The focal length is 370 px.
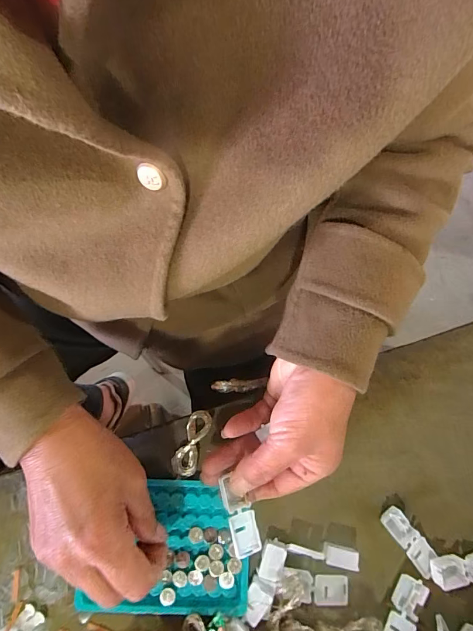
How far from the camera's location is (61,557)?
0.714 feet

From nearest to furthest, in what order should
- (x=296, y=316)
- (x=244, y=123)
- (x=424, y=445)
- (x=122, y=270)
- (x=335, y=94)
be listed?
(x=335, y=94) → (x=244, y=123) → (x=122, y=270) → (x=296, y=316) → (x=424, y=445)

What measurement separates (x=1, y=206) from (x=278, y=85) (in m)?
0.14

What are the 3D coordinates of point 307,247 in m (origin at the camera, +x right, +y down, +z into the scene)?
(0.053, -0.051, 0.274)

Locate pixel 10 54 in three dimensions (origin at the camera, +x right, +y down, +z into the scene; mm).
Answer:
(-67, -78, 109)

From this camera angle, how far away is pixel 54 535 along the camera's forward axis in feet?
0.73

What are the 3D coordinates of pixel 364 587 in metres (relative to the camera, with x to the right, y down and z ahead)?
(0.101, 0.214, 0.288)

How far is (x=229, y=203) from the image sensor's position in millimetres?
192

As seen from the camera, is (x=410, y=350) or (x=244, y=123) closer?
(x=244, y=123)

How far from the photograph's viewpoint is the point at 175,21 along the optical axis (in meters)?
0.14

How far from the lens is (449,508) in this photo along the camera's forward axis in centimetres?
30.2

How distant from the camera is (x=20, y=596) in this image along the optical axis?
0.914 ft

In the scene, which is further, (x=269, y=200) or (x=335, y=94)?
(x=269, y=200)

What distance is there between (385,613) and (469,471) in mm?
131

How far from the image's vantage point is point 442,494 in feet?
1.00

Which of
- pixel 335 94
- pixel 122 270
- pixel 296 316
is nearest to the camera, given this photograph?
pixel 335 94

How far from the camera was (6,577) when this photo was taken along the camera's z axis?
28.2 centimetres

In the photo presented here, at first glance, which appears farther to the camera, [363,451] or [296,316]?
[363,451]

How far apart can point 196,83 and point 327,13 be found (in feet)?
0.20

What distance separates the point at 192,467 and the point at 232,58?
27.9 centimetres

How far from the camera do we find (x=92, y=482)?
23.3 cm

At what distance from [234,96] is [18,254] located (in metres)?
0.16

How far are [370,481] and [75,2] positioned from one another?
34.5 cm
